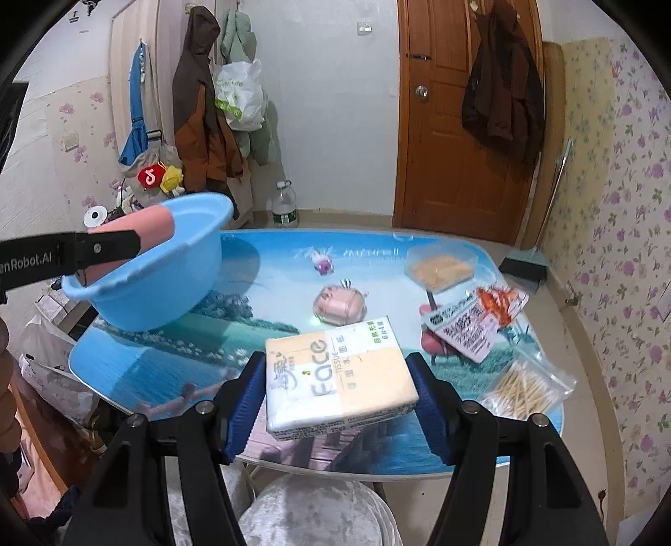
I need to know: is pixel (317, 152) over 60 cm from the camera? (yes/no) Yes
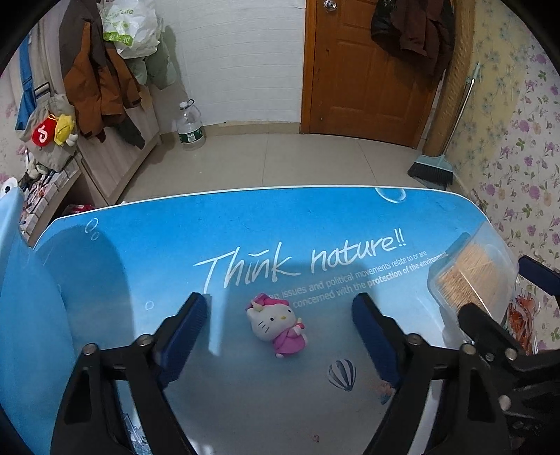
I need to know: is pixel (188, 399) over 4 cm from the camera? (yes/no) Yes
